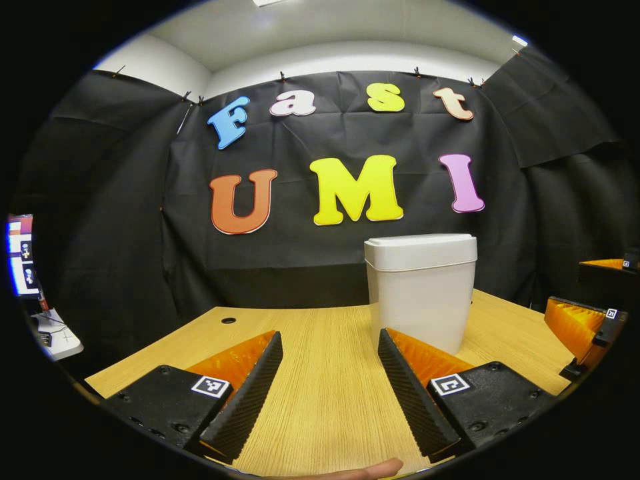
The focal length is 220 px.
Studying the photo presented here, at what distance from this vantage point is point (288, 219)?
0.752 meters

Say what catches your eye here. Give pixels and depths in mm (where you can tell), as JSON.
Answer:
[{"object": "white desktop bin", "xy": [421, 303], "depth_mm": 284}, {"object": "wooden table", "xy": [316, 407]}, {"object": "lit screen", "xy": [20, 253]}]

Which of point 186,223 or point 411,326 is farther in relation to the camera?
point 186,223

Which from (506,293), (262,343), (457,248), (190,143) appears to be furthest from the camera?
(190,143)

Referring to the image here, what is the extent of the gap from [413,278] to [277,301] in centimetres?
54.1

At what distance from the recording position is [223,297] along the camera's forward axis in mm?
727

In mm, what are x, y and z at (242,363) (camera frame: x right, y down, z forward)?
(-45, 78, 96)

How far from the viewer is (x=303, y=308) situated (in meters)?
0.707

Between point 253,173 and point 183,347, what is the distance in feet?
2.321

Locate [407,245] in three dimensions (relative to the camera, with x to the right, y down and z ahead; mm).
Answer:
(125, 8, 285)

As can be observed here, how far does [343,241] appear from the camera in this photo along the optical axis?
739 millimetres

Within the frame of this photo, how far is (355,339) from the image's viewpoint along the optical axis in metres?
0.443

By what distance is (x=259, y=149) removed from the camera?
78.5 cm

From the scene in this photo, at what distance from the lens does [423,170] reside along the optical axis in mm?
763

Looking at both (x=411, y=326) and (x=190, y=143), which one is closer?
(x=411, y=326)

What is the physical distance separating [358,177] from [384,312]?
2.027ft

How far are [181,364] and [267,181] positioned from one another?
2.373 feet

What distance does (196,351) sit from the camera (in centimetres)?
36.5
